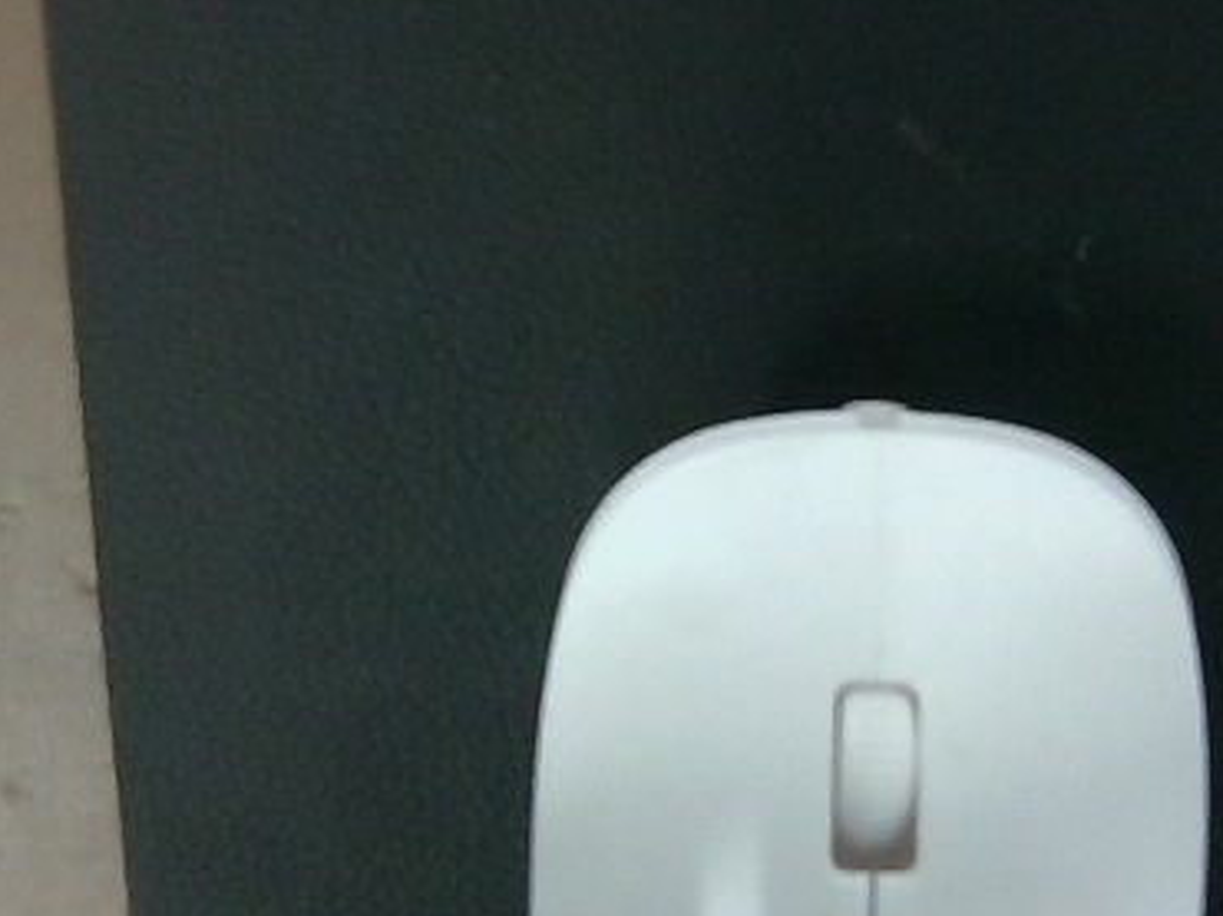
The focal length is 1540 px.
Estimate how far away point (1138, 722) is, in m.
0.137
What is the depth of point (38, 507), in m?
0.161
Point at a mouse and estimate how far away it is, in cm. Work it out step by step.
Pixel: (870, 805)
Edges: (533, 848), (1204, 848)
Size in pixels = 1204 - 533 = 671 px
Physical size ~ 6.0 cm
Distance = focal length * physical size / size in pixels = 1540 * 6.0 / 671 = 13.8 cm
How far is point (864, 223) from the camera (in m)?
0.155
